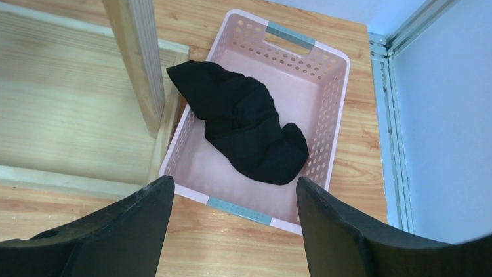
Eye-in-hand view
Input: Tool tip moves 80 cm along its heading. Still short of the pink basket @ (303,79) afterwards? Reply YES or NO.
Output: NO
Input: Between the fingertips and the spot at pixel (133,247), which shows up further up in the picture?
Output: the fingertips
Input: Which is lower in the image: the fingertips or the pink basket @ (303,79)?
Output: the fingertips
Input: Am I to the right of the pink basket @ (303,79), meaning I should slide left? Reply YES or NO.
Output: NO
